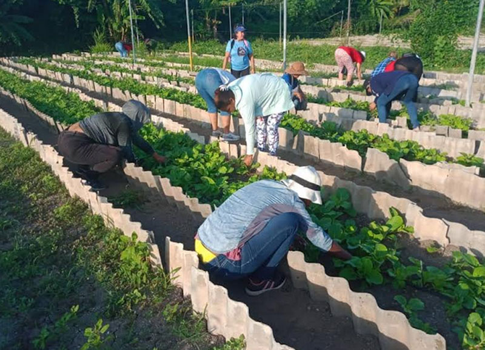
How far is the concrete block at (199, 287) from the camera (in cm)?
283.8
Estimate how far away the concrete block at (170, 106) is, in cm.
841.4
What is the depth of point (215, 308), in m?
2.73
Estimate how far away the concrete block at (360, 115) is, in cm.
700.4
